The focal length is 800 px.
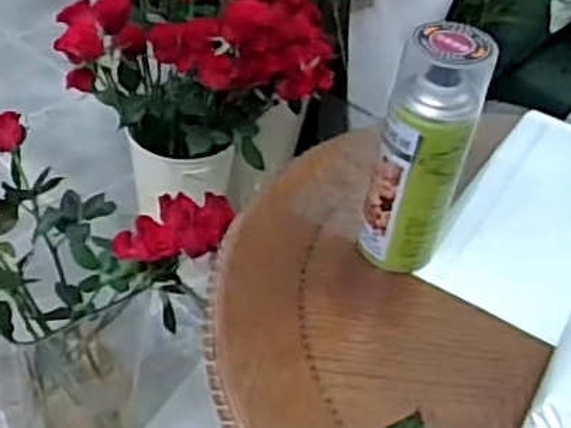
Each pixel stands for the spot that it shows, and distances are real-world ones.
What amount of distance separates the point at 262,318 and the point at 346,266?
109 mm

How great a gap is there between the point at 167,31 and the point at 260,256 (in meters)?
0.550

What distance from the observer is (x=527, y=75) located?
4.874 feet

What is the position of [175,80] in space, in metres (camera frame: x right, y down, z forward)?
(-0.158, -0.192, 1.148)

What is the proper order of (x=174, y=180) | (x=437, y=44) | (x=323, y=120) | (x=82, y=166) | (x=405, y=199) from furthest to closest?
(x=82, y=166)
(x=323, y=120)
(x=174, y=180)
(x=405, y=199)
(x=437, y=44)

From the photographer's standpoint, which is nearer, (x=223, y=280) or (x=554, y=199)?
(x=223, y=280)

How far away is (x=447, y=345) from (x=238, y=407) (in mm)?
180

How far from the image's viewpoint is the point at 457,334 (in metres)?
0.655

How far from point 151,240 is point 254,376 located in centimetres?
29.8

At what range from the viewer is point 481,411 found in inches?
23.48

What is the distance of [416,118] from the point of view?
58.3cm

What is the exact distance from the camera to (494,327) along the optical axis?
2.150 feet

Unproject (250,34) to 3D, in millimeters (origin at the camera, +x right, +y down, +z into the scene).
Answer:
(-49, -245, 1098)

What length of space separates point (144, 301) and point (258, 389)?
699mm

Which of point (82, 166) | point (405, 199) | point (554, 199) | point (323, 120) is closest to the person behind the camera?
point (405, 199)

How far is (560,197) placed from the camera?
869 millimetres

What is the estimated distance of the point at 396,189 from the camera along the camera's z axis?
0.628m

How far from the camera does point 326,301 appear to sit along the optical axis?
664 millimetres

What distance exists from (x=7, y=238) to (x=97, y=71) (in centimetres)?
32.3

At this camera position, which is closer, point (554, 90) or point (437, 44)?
point (437, 44)

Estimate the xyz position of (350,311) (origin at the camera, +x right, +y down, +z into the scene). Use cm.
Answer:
(5.2, 8.0, 66.1)

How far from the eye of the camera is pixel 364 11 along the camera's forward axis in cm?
122.9
